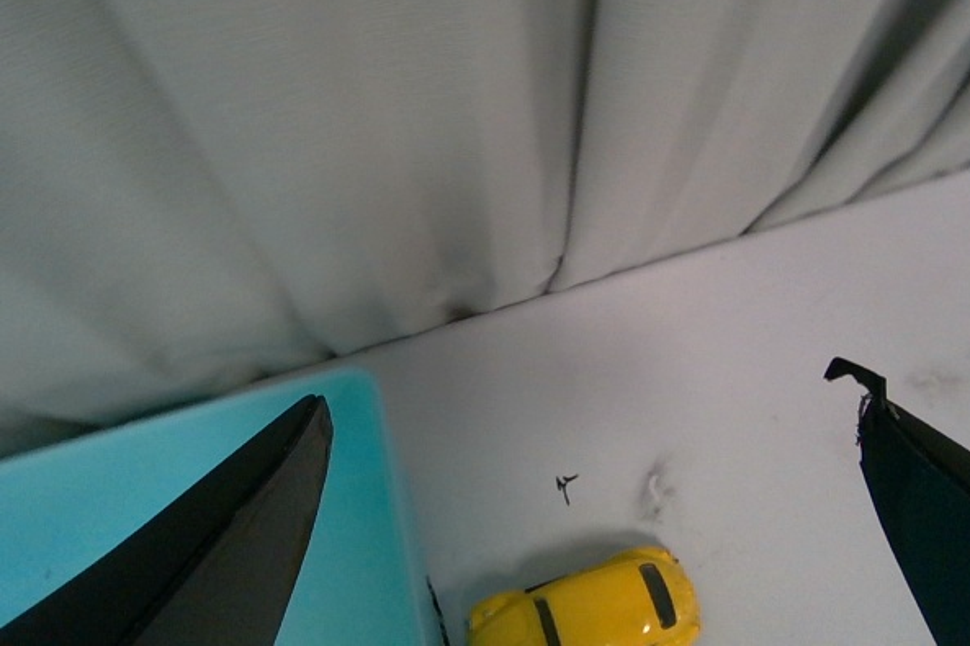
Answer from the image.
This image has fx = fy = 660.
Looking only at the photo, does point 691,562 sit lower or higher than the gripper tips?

lower

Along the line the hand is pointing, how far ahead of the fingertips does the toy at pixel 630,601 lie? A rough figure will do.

9 centimetres

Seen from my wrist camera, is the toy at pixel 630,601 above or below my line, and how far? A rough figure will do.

down by 19 centimetres

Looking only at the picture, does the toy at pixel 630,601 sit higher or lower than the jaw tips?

lower

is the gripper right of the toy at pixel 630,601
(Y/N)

N

